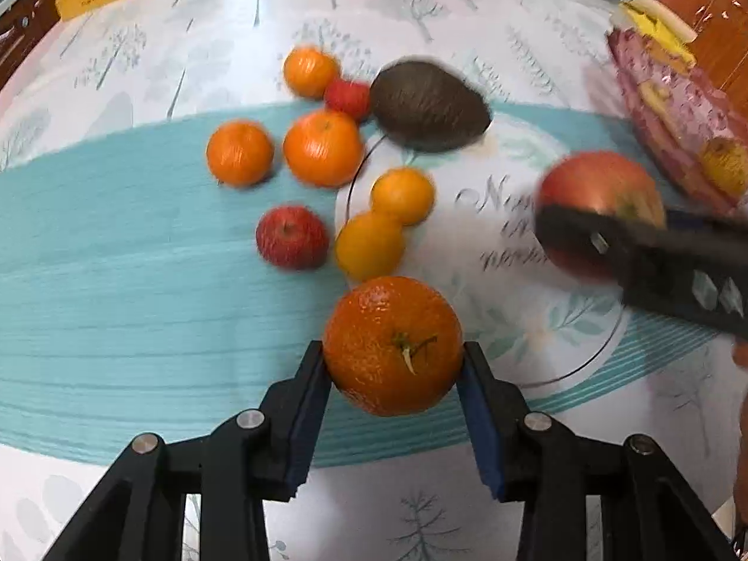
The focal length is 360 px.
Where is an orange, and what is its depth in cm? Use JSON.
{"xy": [392, 341], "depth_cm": 9.6}
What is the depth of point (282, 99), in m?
0.239
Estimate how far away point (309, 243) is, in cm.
16.7
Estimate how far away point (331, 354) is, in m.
0.102
